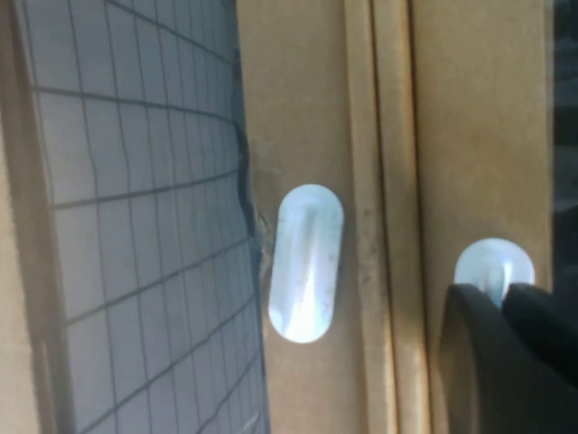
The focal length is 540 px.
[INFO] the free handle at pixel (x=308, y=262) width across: 0.016 m
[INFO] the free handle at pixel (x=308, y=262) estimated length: 0.040 m
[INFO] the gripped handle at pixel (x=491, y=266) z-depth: 0.122 m
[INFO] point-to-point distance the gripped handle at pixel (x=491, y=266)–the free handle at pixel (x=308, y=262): 0.041 m
